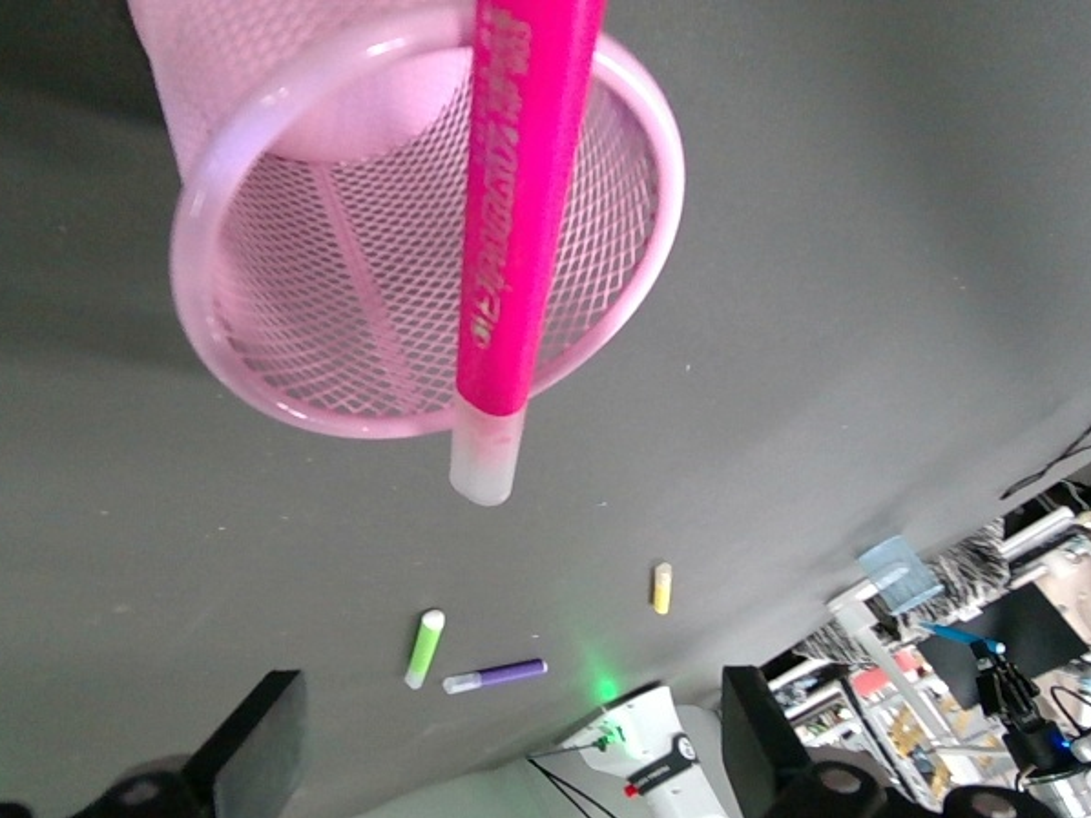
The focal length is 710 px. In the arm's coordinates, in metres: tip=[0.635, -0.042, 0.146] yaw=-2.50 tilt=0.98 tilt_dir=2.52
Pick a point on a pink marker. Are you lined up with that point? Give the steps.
Pink marker: pixel (533, 46)
Spot straight below the gripper: (343, 292)
Error right in the picture ≈ 0.028 m
Error up in the picture ≈ 0.129 m
Picture right, in the arm's axes = (cos(yaw), sin(yaw)) = (cos(-2.50), sin(-2.50)) = (-0.801, -0.598)
Picture up, in the arm's axes = (-sin(yaw), cos(yaw)) = (0.598, -0.801)
Move = error right × picture right + error up × picture up = 0.028 × (-0.801, -0.598) + 0.129 × (0.598, -0.801) = (0.055, -0.120) m
New position = tip + move = (0.635, -0.042) + (0.055, -0.120) = (0.690, -0.162) m
Length of the move = √(0.055² + (-0.120)²) = 0.132 m
Lined up (within 0.02 m)? 0.132 ≥ 0.02, so no
